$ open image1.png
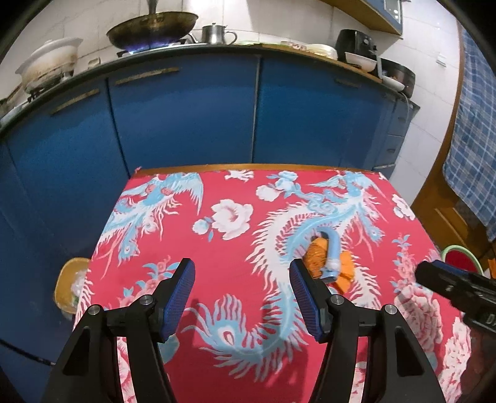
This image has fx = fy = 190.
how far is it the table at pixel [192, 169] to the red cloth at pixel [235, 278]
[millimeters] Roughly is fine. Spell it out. two hundred thirty-three millimetres
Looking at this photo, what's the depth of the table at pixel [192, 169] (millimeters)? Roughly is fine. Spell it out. three hundred forty-eight millimetres
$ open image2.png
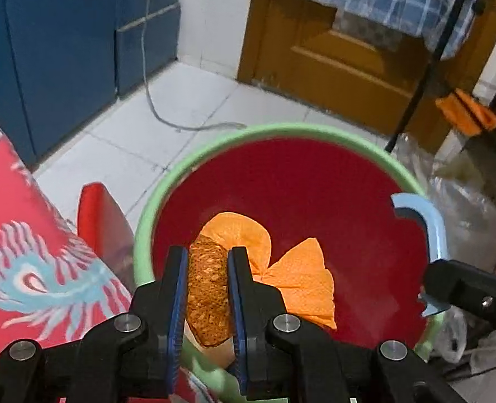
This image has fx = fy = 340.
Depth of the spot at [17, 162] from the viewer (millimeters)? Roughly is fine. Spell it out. two hundred two millimetres
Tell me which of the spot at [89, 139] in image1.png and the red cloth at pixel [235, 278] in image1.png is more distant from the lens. the spot at [89, 139] in image1.png
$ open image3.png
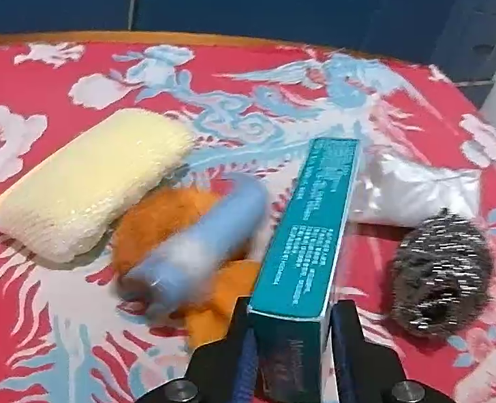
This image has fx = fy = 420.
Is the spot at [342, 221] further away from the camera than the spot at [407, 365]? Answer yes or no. no
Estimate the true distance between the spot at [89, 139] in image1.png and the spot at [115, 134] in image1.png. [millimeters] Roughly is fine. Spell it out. seventy-two millimetres
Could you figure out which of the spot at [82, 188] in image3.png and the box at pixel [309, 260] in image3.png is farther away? the spot at [82, 188] in image3.png
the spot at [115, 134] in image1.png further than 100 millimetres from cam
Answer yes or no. yes
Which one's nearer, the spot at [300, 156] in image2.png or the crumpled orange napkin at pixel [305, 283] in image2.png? the crumpled orange napkin at pixel [305, 283] in image2.png
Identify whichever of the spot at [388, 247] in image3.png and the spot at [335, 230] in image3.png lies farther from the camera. the spot at [388, 247] in image3.png
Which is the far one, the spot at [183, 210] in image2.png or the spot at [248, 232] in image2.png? the spot at [183, 210] in image2.png
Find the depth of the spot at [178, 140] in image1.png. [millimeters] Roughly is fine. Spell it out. four hundred sixty-one millimetres
